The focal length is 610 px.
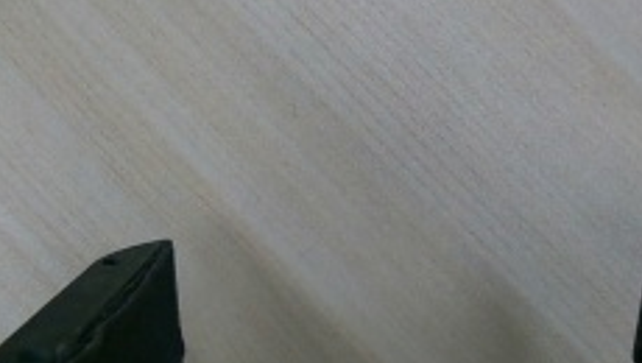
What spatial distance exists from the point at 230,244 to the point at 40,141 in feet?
0.14

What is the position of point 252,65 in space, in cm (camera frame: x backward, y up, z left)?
(-13.1, 2.4, 1.4)

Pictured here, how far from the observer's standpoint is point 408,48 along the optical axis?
0.13 m

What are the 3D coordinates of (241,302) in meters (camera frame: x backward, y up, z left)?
(-0.121, -0.025, 0.016)

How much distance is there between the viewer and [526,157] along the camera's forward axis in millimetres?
128

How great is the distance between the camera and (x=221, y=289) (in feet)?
0.40

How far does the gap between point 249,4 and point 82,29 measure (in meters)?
0.04

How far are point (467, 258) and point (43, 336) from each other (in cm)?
8.4

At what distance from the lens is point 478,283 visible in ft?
0.40

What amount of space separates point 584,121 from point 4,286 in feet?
0.41

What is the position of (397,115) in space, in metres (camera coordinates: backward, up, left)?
(-0.129, 0.014, -0.016)

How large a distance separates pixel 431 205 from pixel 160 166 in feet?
0.18

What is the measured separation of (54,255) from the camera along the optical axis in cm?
12.3

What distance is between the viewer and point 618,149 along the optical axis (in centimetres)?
12.9

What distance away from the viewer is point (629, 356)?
0.394ft

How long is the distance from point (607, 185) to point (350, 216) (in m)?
0.06

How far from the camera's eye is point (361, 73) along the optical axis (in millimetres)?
131

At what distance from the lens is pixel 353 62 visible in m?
0.13
